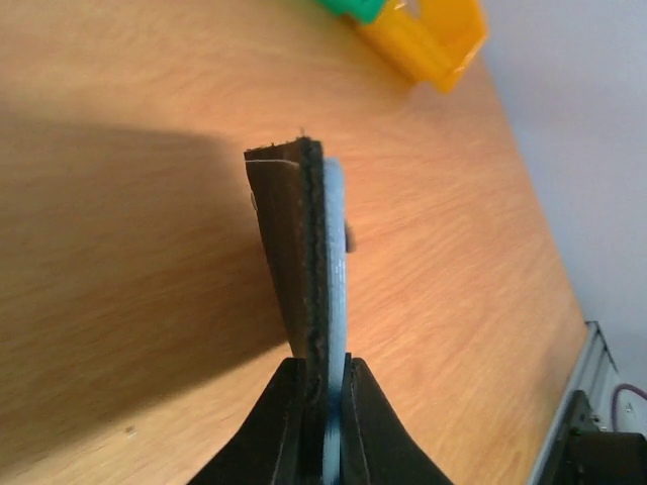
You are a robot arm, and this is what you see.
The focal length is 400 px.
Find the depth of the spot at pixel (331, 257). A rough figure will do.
7 cm from the camera.
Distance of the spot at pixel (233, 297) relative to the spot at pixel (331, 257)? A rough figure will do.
Roughly 13 cm.
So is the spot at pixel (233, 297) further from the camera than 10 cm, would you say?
Yes.
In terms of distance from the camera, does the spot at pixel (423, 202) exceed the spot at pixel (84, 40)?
Yes.
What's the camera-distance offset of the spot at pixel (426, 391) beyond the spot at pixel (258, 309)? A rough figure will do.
That's about 8 cm.
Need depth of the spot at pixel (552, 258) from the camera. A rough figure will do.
Approximately 58 cm.
